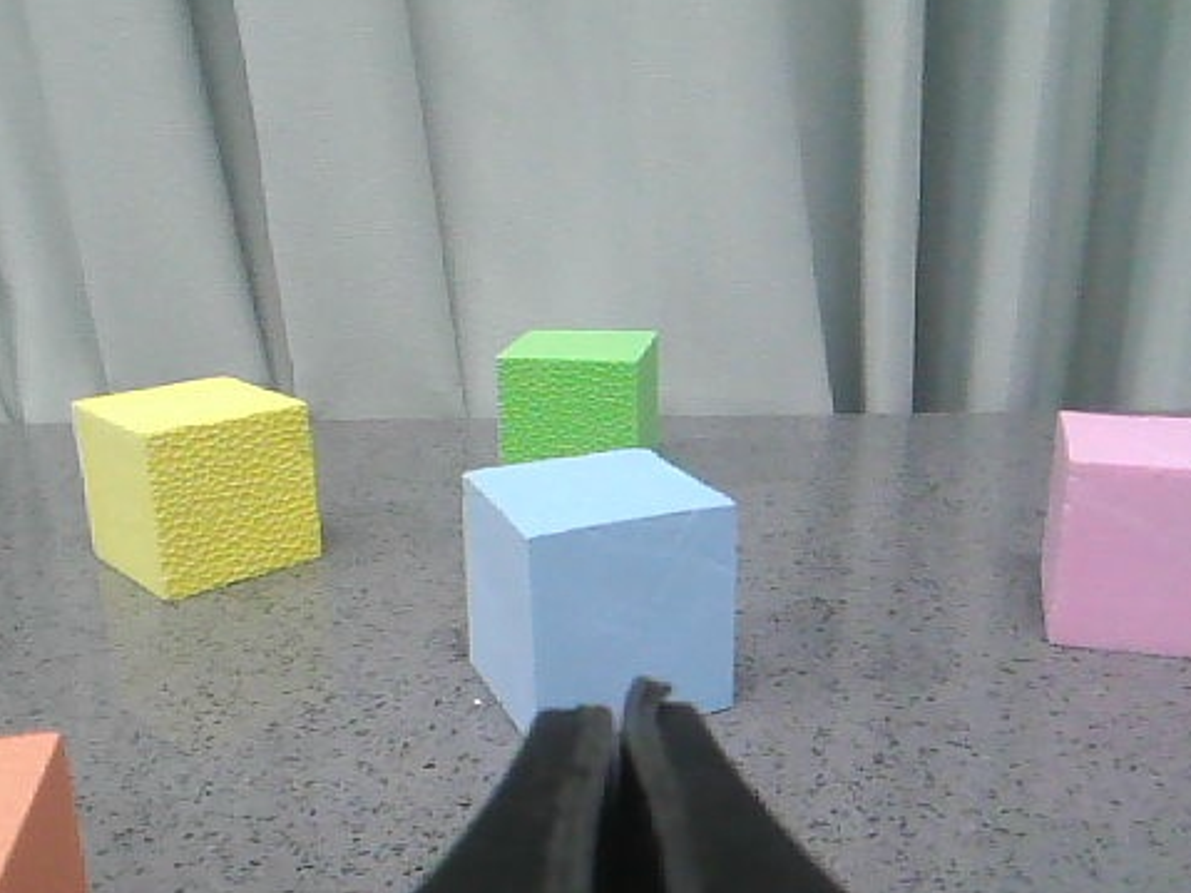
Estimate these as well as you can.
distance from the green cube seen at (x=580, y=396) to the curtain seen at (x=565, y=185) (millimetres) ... 156
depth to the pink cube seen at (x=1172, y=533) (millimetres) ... 357
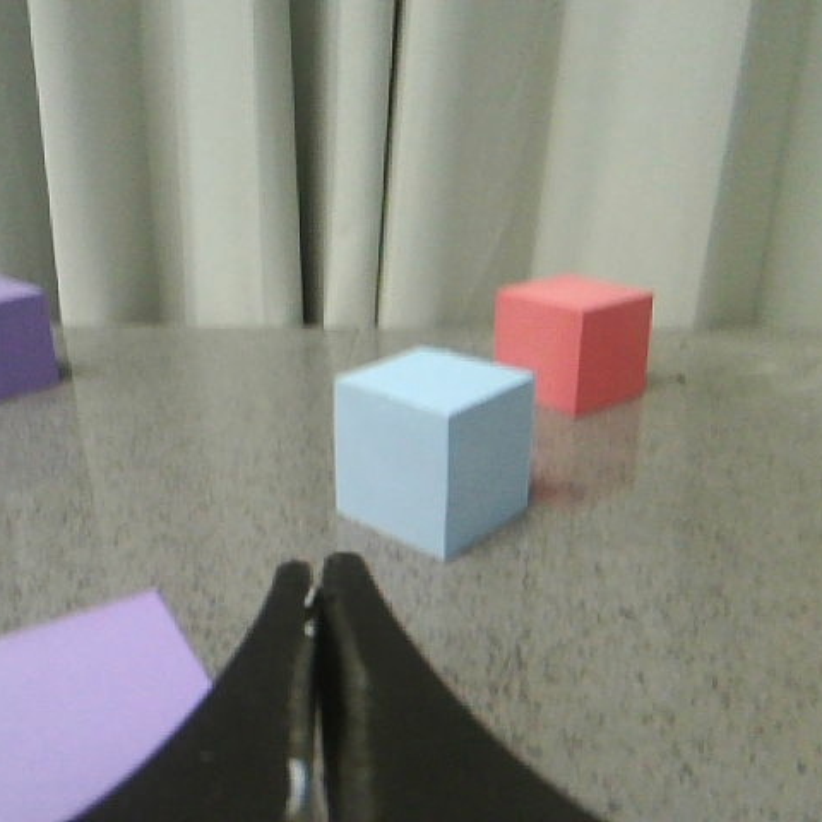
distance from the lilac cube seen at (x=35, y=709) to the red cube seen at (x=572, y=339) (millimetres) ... 355
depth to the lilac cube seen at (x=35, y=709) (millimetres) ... 170
